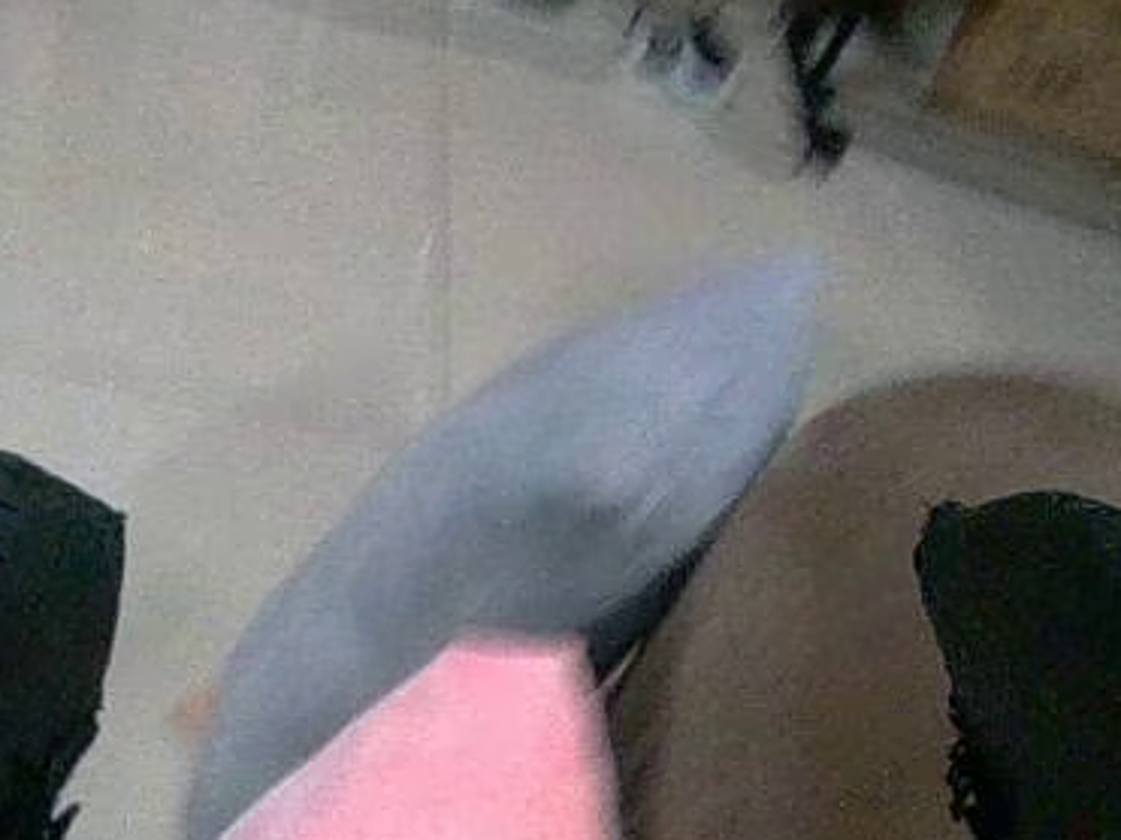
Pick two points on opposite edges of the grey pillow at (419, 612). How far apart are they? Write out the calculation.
Real span ≈ 40.8 cm
Opposite edges: (191, 776), (810, 333)
Span in the image = √((810 − 191)² + (776 − 333)²) = 761 px
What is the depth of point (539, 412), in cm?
50.8
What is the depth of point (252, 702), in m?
0.630
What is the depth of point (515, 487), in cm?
48.0
